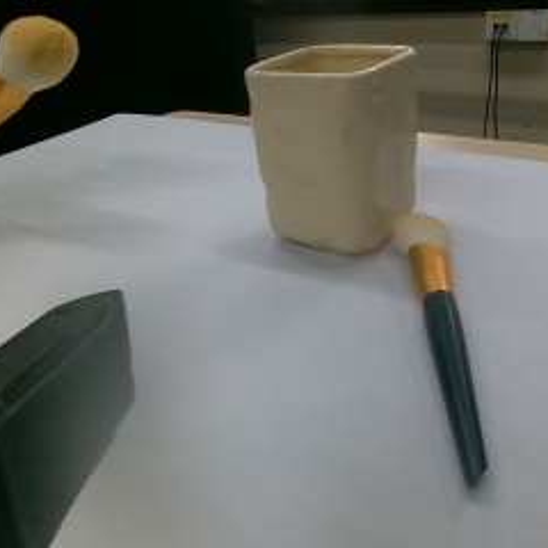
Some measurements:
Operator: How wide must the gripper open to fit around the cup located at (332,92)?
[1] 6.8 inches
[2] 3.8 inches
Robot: 2
